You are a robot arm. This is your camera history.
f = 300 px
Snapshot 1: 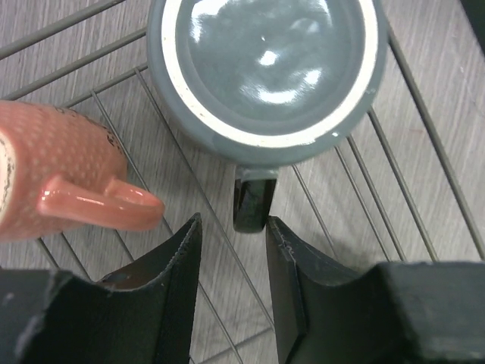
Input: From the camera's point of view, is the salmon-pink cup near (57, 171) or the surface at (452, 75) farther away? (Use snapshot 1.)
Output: the surface at (452, 75)
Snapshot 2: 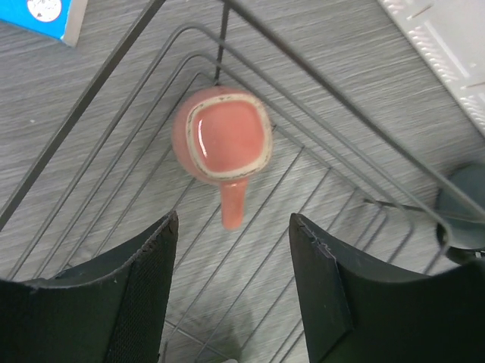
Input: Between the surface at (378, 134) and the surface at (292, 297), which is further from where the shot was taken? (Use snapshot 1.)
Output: the surface at (378, 134)
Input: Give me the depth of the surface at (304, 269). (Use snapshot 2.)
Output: 11.7 centimeters
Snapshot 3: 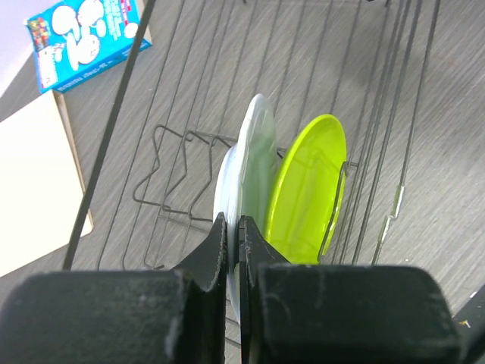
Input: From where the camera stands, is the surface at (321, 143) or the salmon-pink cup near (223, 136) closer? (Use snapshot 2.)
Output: the salmon-pink cup near (223, 136)
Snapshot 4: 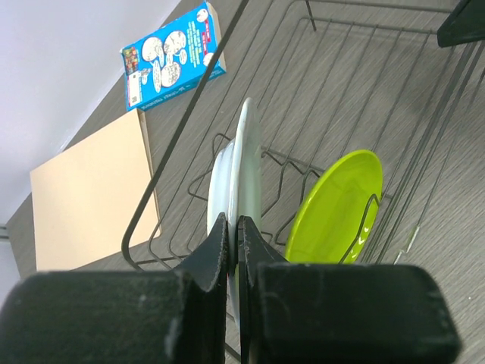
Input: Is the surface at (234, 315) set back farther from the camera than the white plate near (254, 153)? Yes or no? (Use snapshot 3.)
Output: yes
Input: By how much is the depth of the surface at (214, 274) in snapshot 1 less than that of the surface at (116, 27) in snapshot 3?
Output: 20.8 centimeters
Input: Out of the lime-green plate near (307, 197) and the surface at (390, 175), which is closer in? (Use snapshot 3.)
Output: the lime-green plate near (307, 197)
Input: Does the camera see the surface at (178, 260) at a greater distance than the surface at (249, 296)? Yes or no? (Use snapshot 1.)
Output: no
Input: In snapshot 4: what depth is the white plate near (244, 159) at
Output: 16.3 centimeters
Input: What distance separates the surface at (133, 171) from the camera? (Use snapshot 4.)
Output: 50.5 centimeters
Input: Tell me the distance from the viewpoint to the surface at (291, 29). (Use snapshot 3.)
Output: 36.2 centimeters
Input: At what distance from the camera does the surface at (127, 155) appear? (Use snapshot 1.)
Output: 20.4 centimeters
